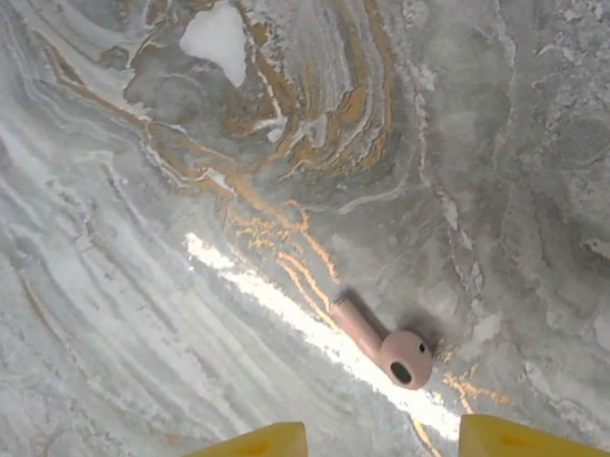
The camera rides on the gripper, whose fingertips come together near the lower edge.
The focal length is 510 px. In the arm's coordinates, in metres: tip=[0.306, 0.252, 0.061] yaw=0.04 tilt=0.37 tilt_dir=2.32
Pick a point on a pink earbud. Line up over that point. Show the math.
Pink earbud: at (403, 353)
Where the gripper would land: (422, 352)
Offset right in the image ≈ -0.005 m
Offset up in the image ≈ 0.000 m
Image right, in the arm's axes = (cos(yaw), sin(yaw)) = (cos(0.04), sin(0.04)) = (0.999, 0.040)
Image up, in the arm's axes = (-sin(yaw), cos(yaw)) = (-0.040, 0.999)
Move = offset right × image right + offset up × image up = -0.005 × (0.999, 0.040) + 0.000 × (-0.040, 0.999) = (-0.005, 0.000) m
New position = tip + move = (0.306, 0.252) + (-0.005, 0.000) = (0.301, 0.252) m
Distance to move = √((-0.005)² + 0.000²) = 0.005 m
Lined up before the move (within 0.02 m)? 0.005 < 0.02, so yes
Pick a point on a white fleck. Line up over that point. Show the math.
White fleck: at (213, 37)
Where the gripper would land: (422, 352)
Offset right in the image ≈ -0.056 m
Offset up in the image ≈ 0.084 m
Image right, in the arm's axes = (cos(yaw), sin(yaw)) = (cos(0.04), sin(0.04)) = (0.999, 0.040)
Image up, in the arm's axes = (-sin(yaw), cos(yaw)) = (-0.040, 0.999)
Move = offset right × image right + offset up × image up = -0.056 × (0.999, 0.040) + 0.084 × (-0.040, 0.999) = (-0.059, 0.082) m
New position = tip + move = (0.306, 0.252) + (-0.059, 0.082) = (0.247, 0.334) m
Distance to move = √((-0.059)² + 0.082²) = 0.101 m
Lined up before the move (within 0.02 m)? 0.101 ≥ 0.02, so no
